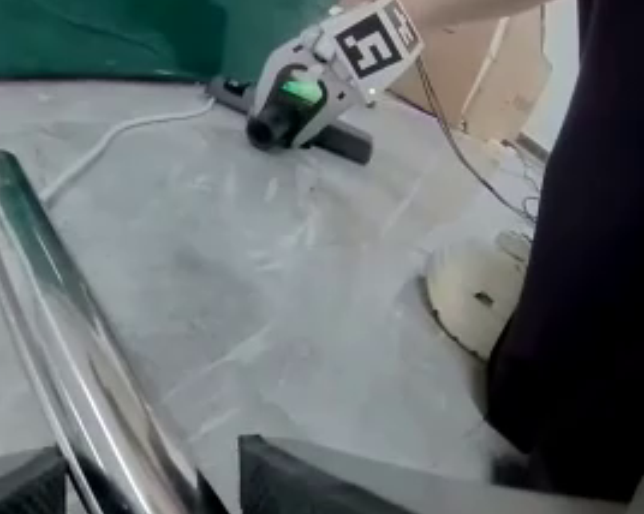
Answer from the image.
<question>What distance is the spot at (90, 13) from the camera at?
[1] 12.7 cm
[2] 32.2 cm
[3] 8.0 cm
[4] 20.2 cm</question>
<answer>[2]</answer>
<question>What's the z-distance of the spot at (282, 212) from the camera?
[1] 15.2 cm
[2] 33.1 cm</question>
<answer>[2]</answer>
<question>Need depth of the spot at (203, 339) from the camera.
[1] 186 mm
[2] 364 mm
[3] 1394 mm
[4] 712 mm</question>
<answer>[1]</answer>
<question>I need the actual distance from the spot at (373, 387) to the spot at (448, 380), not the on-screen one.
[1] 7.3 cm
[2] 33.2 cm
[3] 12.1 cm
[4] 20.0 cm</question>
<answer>[1]</answer>
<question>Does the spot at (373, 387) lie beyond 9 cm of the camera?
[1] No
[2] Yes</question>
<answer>[2]</answer>
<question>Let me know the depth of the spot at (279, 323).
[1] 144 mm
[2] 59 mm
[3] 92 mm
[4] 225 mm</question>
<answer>[4]</answer>
